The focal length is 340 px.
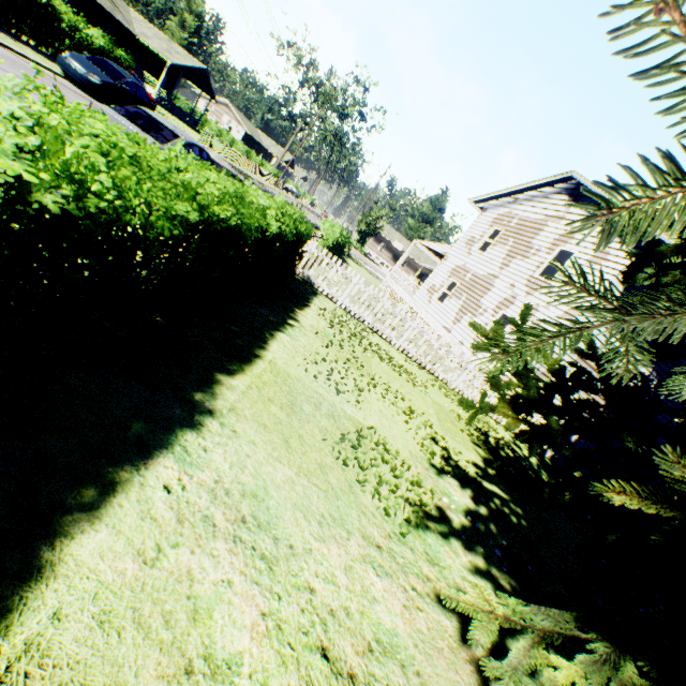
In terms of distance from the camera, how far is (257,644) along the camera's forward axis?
2152mm

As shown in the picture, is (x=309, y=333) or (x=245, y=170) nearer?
(x=309, y=333)

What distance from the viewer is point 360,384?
7.02m

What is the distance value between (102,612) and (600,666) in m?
3.65

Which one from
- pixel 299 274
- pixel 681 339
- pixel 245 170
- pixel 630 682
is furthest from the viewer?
pixel 245 170

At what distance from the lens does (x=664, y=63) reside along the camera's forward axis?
1.02 m

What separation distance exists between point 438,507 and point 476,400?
8056 millimetres

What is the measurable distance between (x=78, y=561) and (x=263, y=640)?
1.21m

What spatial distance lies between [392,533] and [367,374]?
4144 millimetres

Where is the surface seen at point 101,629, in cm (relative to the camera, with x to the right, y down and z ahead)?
(-125, 148, 177)

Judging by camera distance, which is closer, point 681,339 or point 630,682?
point 630,682

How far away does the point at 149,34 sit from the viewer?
38312 millimetres

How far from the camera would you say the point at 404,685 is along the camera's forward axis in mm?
2523

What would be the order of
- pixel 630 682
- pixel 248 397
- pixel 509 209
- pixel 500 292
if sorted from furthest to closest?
pixel 509 209
pixel 500 292
pixel 248 397
pixel 630 682

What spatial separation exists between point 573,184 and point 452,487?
16557 millimetres

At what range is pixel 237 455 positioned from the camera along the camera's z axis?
132 inches

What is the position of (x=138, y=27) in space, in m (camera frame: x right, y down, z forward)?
(-22.64, -35.00, 38.03)

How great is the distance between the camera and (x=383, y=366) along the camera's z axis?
9.19m

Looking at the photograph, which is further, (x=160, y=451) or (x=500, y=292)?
(x=500, y=292)

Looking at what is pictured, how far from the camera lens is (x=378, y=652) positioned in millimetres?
2607

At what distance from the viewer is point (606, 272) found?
1264 cm

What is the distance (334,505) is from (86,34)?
1034 inches

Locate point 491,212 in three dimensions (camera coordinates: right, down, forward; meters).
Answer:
(8.62, -7.56, 19.92)
